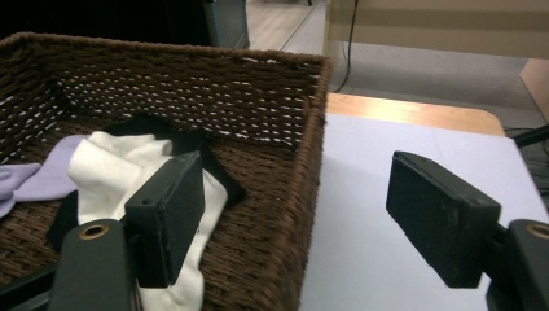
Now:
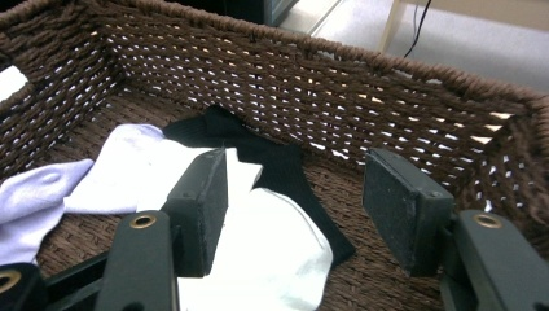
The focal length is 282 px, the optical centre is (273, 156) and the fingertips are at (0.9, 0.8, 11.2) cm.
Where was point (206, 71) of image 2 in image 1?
[132, 87]
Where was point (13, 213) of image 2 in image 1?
out of view
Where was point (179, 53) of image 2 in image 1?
[109, 76]
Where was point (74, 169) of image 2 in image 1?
[23, 169]
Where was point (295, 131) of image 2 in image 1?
[207, 124]
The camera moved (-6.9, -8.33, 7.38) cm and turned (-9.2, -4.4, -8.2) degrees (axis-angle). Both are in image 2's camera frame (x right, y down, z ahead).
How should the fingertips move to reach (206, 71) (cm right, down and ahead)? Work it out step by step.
In image 1: (132, 87)
Lens distortion: small
With the camera's turn undone = (132, 87) rotated by (9.2, 4.4, 8.2) degrees = (165, 21)
Shift in y = 21 − 71 = -50 px
Pixels from centre = 21 − 156 = -135 px
Depth = (focal length × move down − pixels from centre × move ahead) / shift = (282 × (-8.33) − (-135) × 7.38) / (-50) = (-2349.06 − (-996.3)) / (-50) = -1352.76 / (-50) = 27.1 cm
Right of the camera = (x − centre x) × depth / focal length = (206 − 273) × 27.1 / 282 = -6.4 cm
Down from the camera = (y − centre y) × depth / focal length = (71 − 156) × 27.1 / 282 = -8.2 cm
From the fingertips = (right, down, depth) − fingertips = (-6.4, -8.2, 27.1) − (0.9, 0.8, 11.2) = (-7.3, -9.0, 15.9) cm
Would the fingertips close on that exact spot? no
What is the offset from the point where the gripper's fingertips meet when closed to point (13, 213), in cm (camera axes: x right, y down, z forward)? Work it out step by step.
In image 1: out of view, so can't triangulate
Depth ≈ 21.5 cm
Right of the camera ≈ -20.0 cm
Down from the camera ≈ 4.4 cm
From the fingertips = (right, down, depth) − fingertips = (-20.0, 4.4, 21.5) − (0.9, 0.8, 11.2) = (-20.9, 3.6, 10.3) cm
Would the fingertips close on that exact spot? no
